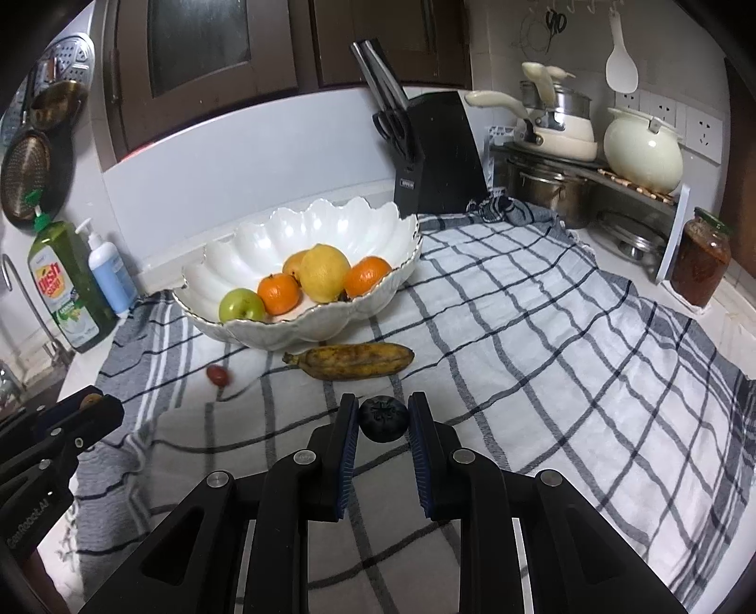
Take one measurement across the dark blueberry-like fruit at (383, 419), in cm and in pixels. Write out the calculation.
Physical size ≈ 2.1 cm
Endpoints: (383, 395), (383, 443)
Size in the image = 443 - 395 = 48 px
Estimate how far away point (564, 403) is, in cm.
19.6
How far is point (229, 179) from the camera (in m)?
0.392
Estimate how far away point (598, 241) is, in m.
0.413
